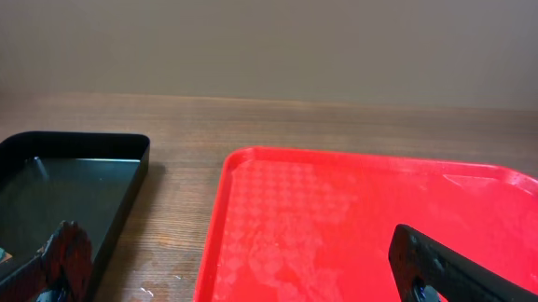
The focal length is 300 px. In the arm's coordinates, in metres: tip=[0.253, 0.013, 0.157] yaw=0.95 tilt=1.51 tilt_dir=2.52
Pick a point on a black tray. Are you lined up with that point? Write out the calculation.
Black tray: at (56, 176)
Going straight down, the gripper lands: below the picture
Offset right in the picture ≈ -0.224 m
Offset up in the picture ≈ 0.236 m
Picture right, in the arm's axes = (cos(yaw), sin(yaw)) = (cos(0.95), sin(0.95)) = (0.582, 0.813)
Picture up, in the arm's axes = (-sin(yaw), cos(yaw)) = (-0.813, 0.582)
Move = offset right · picture right + offset up · picture up = -0.224 · (0.582, 0.813) + 0.236 · (-0.813, 0.582) = (-0.322, -0.045) m
New position = tip + move = (0.253, 0.013) + (-0.322, -0.045) = (-0.069, -0.032) m
Length of the move = √((-0.322)² + (-0.045)²) = 0.325 m
Lined up (within 0.02 m)? 0.325 ≥ 0.02, so no
